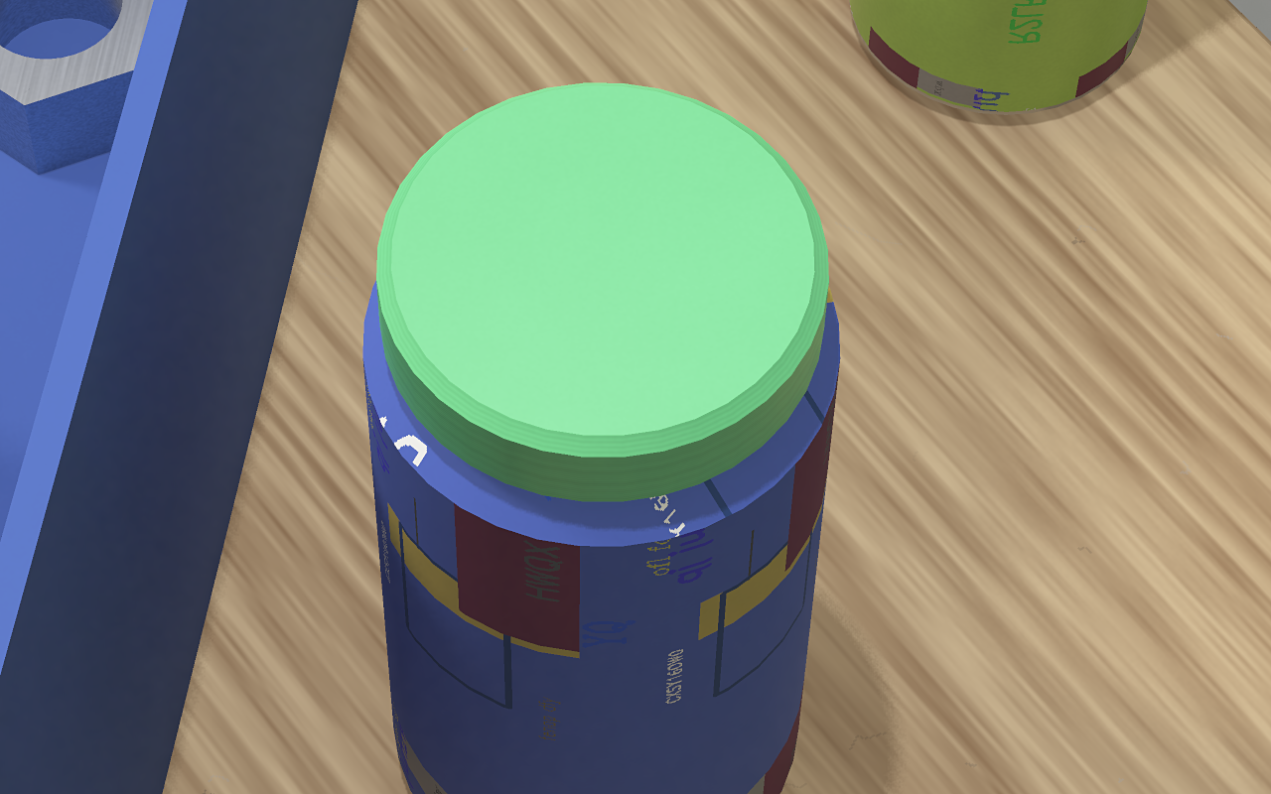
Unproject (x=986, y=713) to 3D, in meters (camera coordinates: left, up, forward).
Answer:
(-0.056, -0.051, 0.611)

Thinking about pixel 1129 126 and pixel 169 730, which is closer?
pixel 169 730

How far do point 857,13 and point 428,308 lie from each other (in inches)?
8.05

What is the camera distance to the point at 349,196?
2.176 feet

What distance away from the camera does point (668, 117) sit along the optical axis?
507mm

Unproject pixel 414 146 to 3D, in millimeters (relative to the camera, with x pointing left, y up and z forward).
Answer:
(39, 44, 669)

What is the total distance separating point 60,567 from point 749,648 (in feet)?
0.321

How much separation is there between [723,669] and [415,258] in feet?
0.263

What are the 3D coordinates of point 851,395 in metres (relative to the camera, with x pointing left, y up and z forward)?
(-0.036, 0.000, 0.643)

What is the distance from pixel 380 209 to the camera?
662 millimetres

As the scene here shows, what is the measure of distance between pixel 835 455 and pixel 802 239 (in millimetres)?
143

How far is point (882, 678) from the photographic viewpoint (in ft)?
2.016

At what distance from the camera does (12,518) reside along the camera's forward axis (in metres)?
0.489

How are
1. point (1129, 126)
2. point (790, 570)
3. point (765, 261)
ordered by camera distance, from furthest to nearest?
point (1129, 126) > point (790, 570) > point (765, 261)

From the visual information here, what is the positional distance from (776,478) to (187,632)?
139 millimetres

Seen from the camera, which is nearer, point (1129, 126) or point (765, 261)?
point (765, 261)

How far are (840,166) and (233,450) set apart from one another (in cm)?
12.1

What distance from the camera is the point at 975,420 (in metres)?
0.641

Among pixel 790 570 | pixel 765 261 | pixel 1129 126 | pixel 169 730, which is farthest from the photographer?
pixel 1129 126

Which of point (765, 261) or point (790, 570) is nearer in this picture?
point (765, 261)

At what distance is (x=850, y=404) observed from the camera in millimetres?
642

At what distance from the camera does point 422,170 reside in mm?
502

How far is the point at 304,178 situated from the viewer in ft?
2.147
